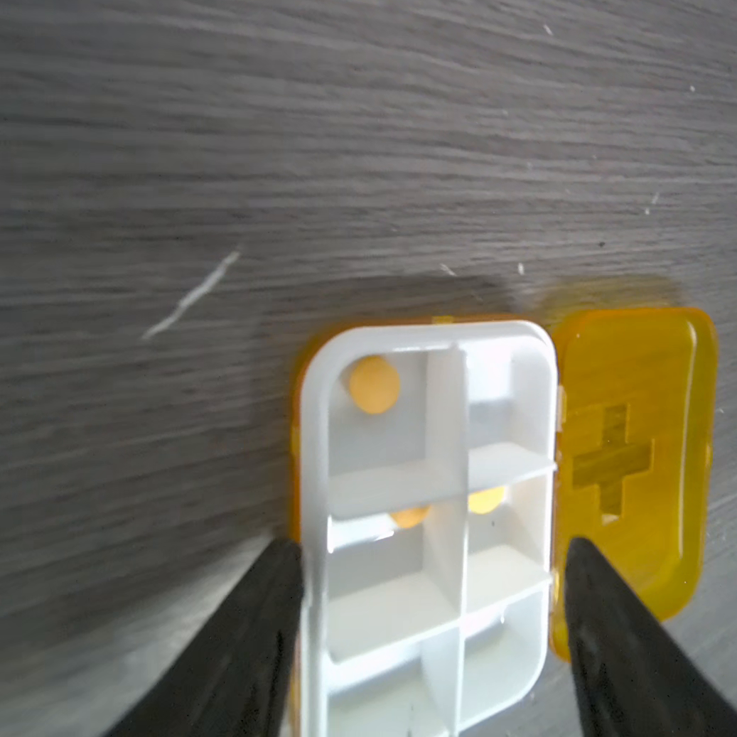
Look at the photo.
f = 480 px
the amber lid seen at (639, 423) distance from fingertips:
9.2 centimeters.
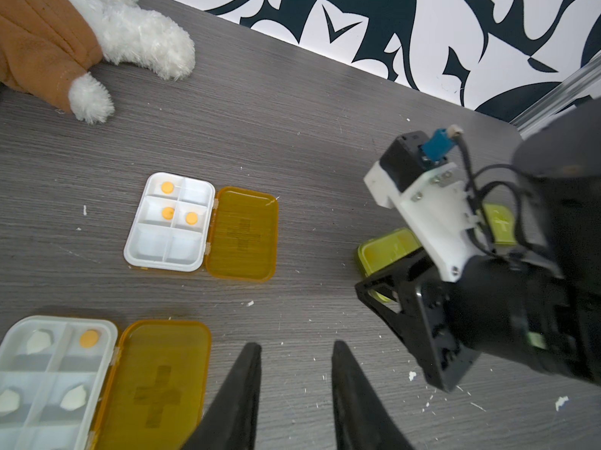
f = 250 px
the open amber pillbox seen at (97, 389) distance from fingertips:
17.7 centimeters.
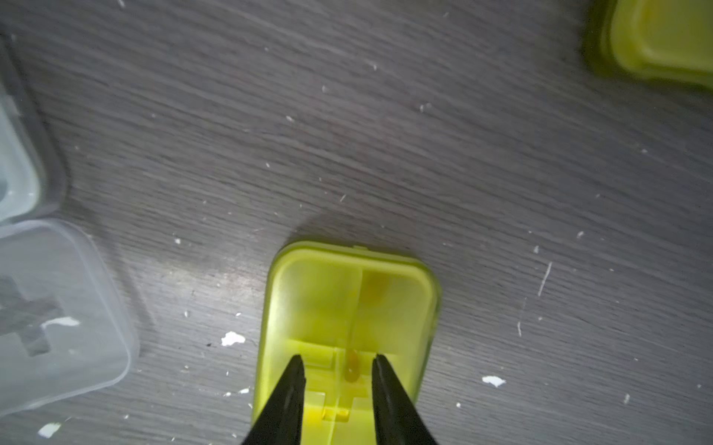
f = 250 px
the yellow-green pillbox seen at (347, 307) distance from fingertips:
2.0 centimeters.
